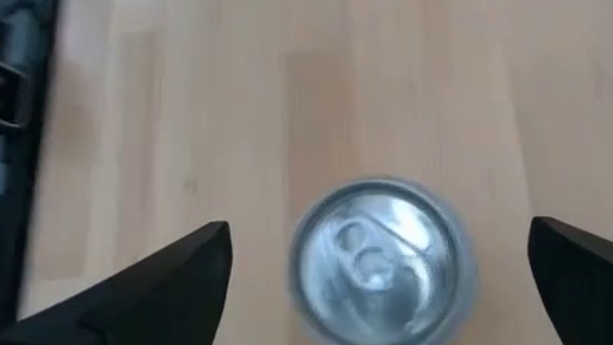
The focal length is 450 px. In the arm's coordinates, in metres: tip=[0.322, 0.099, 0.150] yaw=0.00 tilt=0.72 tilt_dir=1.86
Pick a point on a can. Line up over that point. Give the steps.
Can: pixel (382, 268)
Where the gripper would land: (398, 265)
Gap right in the picture ≈ -0.006 m
Gap up in the picture ≈ 0.000 m
Picture right, in the arm's axes = (cos(yaw), sin(yaw)) = (cos(0.00), sin(0.00)) = (1.000, 0.000)
Picture up, in the arm's axes = (-sin(yaw), cos(yaw)) = (0.000, 1.000)
Move = gap right × picture right + gap up × picture up = -0.006 × (1.000, 0.000) + 0.000 × (0.000, 1.000) = (-0.006, 0.000) m
Target = tip + move = (0.322, 0.099) + (-0.006, 0.000) = (0.316, 0.099) m
Distance to move = √((-0.006)² + 0.000²) = 0.006 m
Lined up before the move (within 0.02 m)? 0.006 < 0.02, so yes
